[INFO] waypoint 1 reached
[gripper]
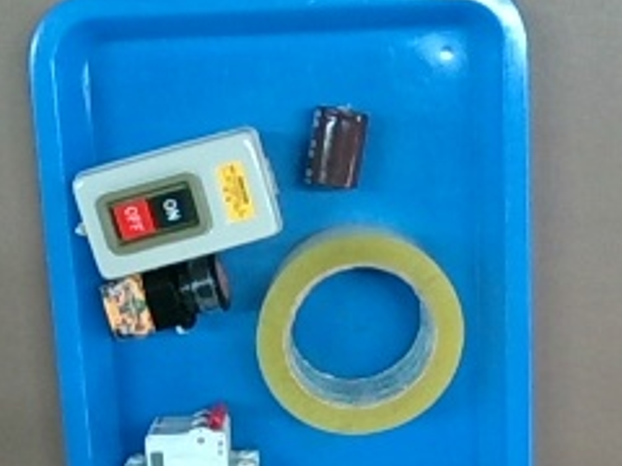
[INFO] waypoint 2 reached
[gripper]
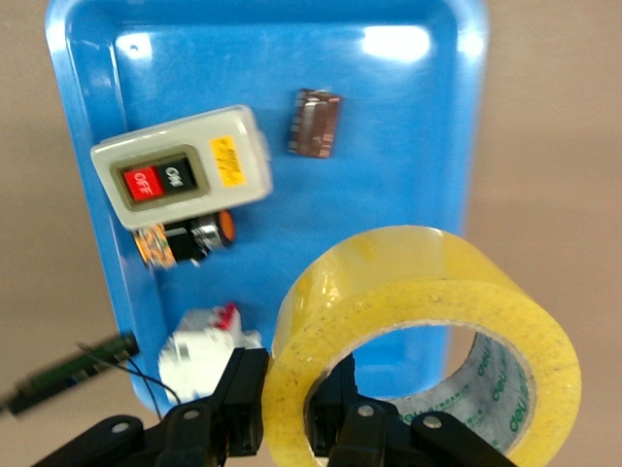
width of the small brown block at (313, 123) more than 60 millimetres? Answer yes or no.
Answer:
no
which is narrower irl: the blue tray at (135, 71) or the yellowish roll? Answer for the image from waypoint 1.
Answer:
the yellowish roll
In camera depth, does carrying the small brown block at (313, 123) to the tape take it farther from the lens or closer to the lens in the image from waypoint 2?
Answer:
closer
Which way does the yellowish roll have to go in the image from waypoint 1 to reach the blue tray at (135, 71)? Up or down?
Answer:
up
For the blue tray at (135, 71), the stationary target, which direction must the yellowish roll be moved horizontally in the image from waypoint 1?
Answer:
left
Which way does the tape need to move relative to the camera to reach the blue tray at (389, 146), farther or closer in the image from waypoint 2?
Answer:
farther
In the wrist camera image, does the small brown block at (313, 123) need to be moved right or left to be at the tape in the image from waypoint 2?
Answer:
right
